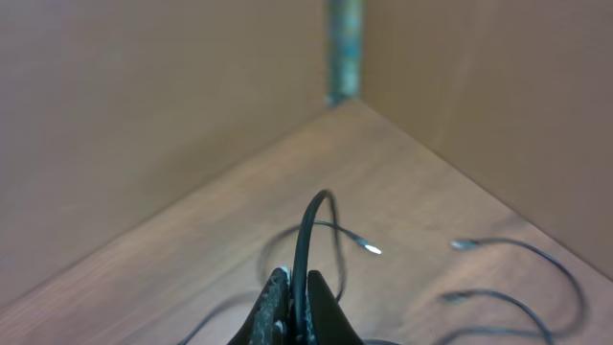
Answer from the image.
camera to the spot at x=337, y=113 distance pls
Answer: About 0.653m from the camera.
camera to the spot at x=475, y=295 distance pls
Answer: About 0.420m from the camera.
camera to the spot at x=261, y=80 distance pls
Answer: About 0.523m from the camera.
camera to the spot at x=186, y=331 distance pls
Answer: About 0.435m from the camera.
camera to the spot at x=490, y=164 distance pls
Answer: About 0.475m from the camera.
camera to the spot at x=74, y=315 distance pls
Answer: About 0.464m from the camera.
